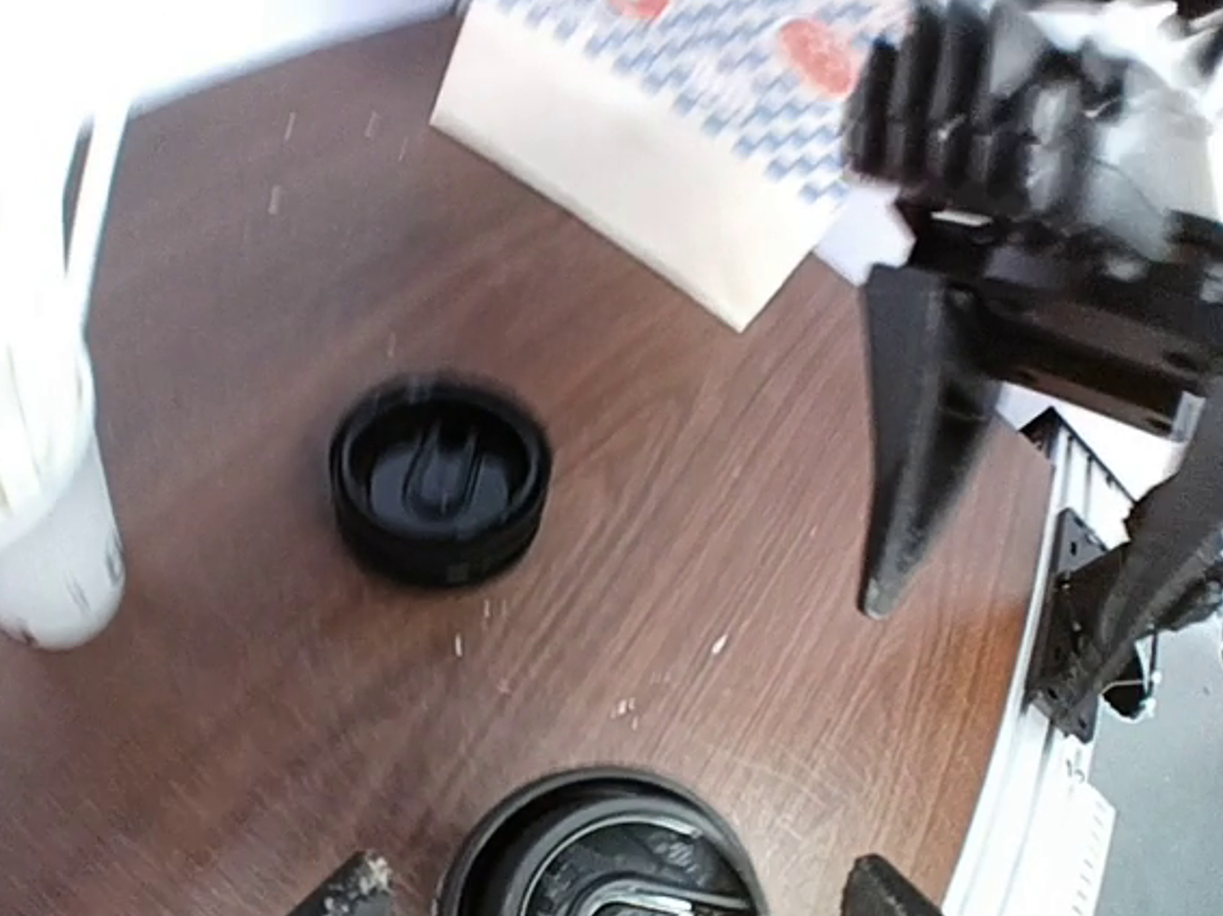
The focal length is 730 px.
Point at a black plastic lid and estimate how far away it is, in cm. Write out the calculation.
Pixel: (441, 461)
Opposite edges: (331, 481), (547, 481)
Span in the image = 547 − 331 = 216 px
True span ≈ 8.5 cm
Depth = focal length × true span / span in the image = 730 × 8.5 / 216 = 28.7 cm
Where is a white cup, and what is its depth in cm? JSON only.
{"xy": [42, 573], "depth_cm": 18.0}
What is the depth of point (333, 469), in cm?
26.7
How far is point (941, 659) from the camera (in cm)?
39.5
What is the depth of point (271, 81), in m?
0.438
